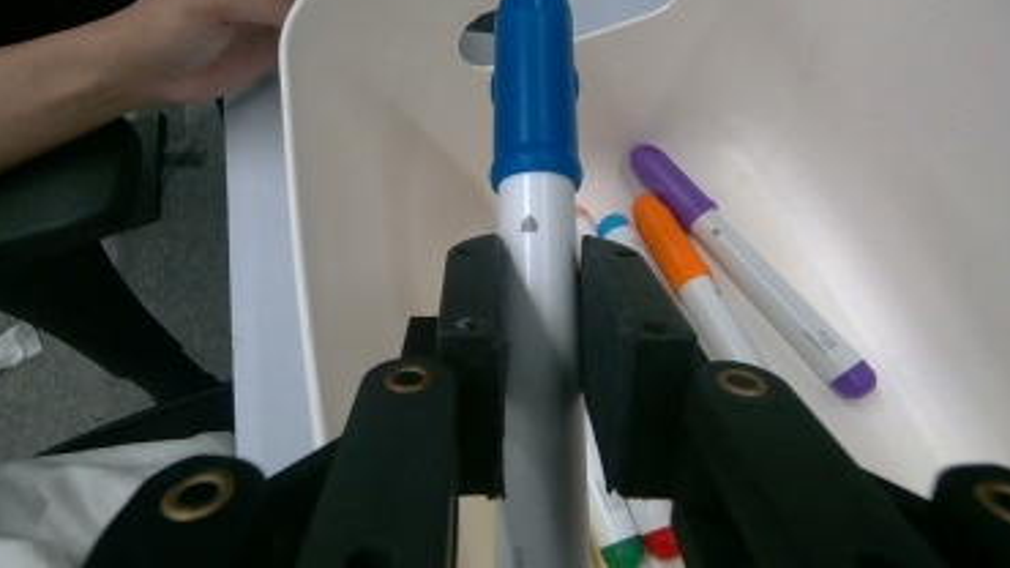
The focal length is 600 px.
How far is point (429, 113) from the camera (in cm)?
22.7
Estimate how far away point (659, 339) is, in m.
0.071
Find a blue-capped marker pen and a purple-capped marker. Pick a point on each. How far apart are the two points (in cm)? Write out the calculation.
Blue-capped marker pen: at (533, 129), depth ≈ 11.5 cm
Purple-capped marker: at (749, 268), depth ≈ 24.1 cm
Difference across the image ≈ 10.5 cm
Depth difference = 24.1 - 11.5 = 12.6 cm
Distance = √(difference across the image² + depth difference²) = √(10.5² + 12.6²) = 16.4 cm
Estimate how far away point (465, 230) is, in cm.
26.7
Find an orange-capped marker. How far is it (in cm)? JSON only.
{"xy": [681, 274], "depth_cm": 24.1}
